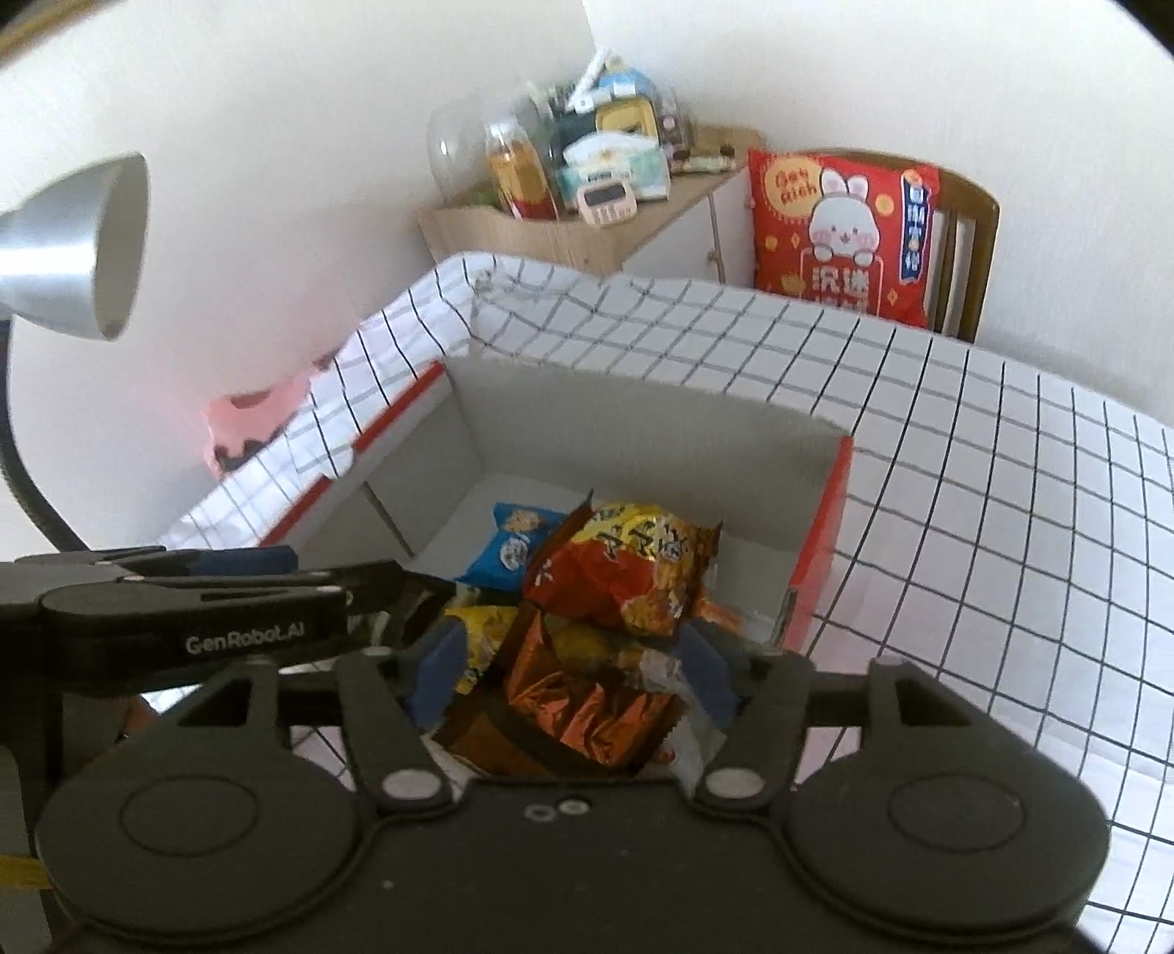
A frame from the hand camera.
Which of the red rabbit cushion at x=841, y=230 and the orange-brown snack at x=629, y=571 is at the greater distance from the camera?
red rabbit cushion
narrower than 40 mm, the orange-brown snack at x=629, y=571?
no
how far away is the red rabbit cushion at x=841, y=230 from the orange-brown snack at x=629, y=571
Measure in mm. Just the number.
822
